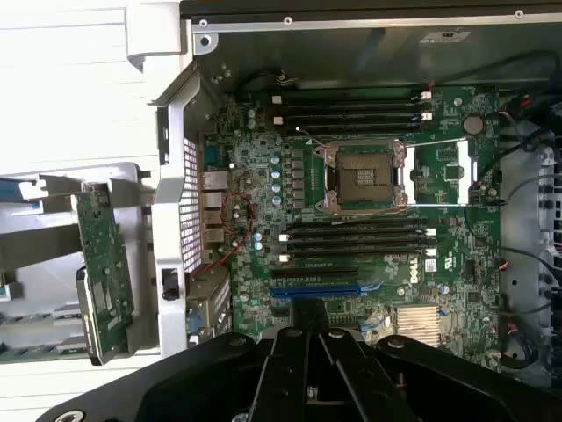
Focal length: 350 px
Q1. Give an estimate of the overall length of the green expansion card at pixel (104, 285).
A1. approximately 6.5 inches

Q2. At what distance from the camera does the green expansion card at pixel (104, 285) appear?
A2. approximately 12.7 inches

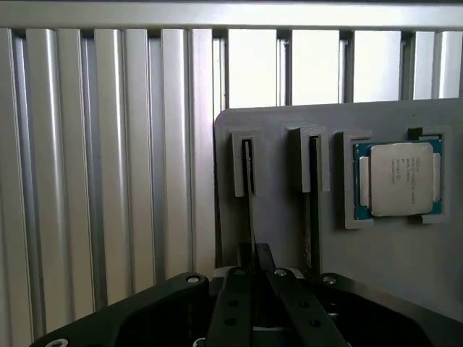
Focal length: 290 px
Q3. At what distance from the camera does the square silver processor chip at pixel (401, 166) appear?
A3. approximately 6.5 inches

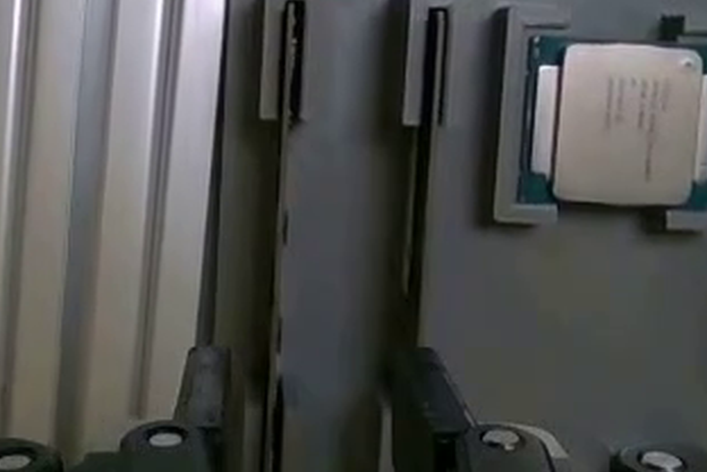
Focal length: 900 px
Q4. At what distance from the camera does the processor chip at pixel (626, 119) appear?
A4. approximately 9.3 inches

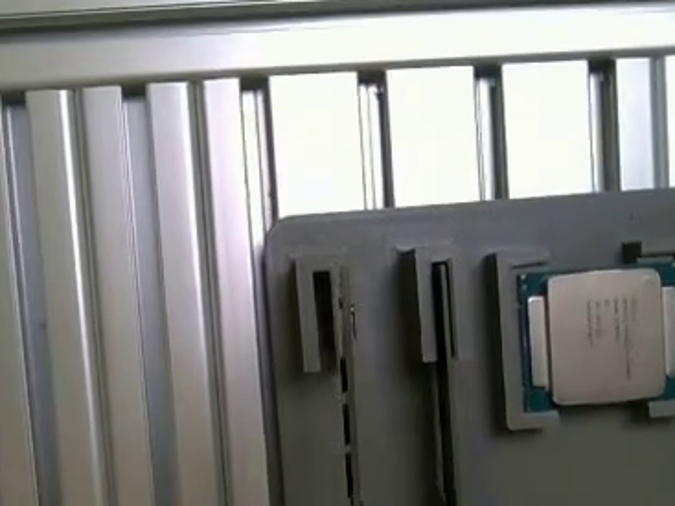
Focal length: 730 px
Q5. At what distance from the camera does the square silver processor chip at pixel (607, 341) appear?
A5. approximately 9.0 inches

